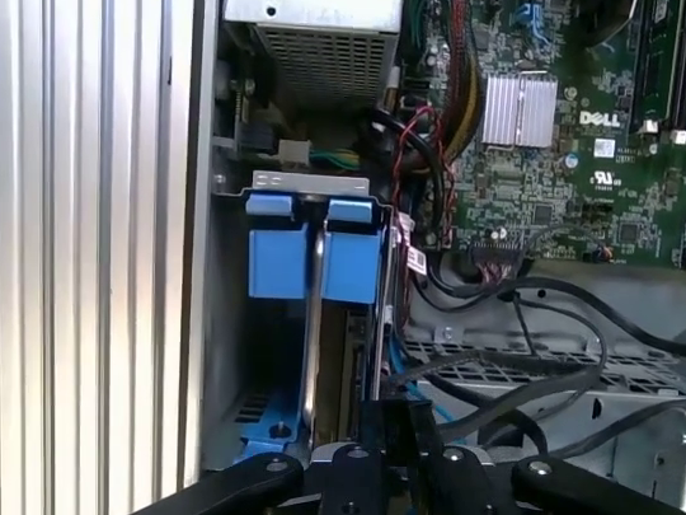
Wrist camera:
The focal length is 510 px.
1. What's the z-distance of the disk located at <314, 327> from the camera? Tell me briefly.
204 millimeters, roughly.
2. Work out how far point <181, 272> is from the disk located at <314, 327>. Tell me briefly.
Roughly 184 millimeters.
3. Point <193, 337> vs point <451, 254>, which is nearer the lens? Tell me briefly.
Closer: point <193, 337>
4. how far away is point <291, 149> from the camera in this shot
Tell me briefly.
Looks like 244 millimeters.
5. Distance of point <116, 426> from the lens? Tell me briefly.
About 359 millimeters.
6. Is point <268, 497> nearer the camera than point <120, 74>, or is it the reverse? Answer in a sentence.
Point <268, 497> is closest.
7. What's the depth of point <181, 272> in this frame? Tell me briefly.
About 356 millimeters.
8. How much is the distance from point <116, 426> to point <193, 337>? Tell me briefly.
Around 222 millimeters, point to point.
